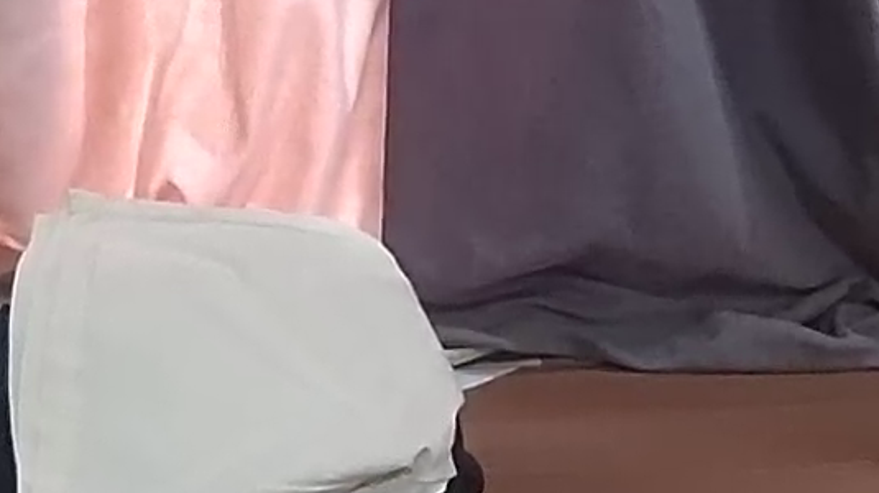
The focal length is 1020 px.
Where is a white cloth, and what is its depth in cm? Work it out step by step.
Position in the image: (225, 373)
Edge pixels: (8, 374), (443, 348)
Size in the image = sqrt((443 - 8)^2 + (374 - 348)^2) = 436 px
Actual size ≈ 20.5 cm
Depth = focal length * actual size / size in the image = 1020 * 20.5 / 436 = 48.0 cm
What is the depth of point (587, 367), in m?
0.80
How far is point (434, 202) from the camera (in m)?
0.73
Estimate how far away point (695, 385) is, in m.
0.76
